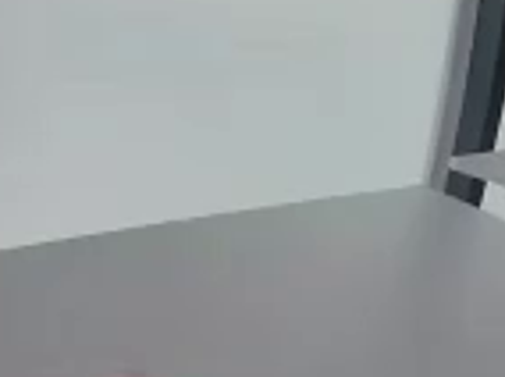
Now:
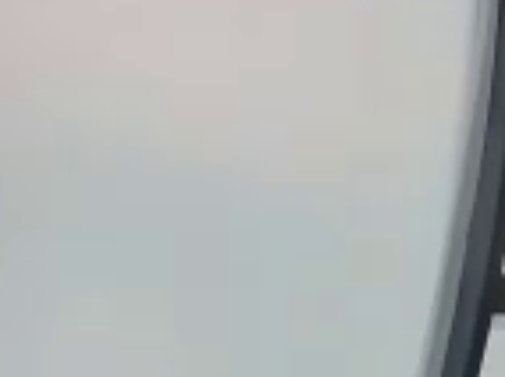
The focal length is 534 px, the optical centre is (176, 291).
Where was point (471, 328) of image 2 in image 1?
[485, 96]
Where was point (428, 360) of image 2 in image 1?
[441, 131]
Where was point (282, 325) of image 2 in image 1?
[287, 95]
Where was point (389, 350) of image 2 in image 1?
[400, 123]
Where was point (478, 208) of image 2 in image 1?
out of view
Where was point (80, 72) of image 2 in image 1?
out of view
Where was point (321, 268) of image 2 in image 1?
[325, 28]
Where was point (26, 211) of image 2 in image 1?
out of view
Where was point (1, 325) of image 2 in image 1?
out of view
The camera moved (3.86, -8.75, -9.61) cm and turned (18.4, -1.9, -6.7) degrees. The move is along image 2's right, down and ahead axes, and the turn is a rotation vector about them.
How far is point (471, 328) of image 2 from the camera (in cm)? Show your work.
Match in image 1: (485, 96)
Lens distortion: too large to triangulate
Estimated depth ~ 120.8 cm
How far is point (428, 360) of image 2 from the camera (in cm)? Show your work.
Match in image 1: (441, 131)
Lens distortion: too large to triangulate
Estimated depth ~ 130.0 cm
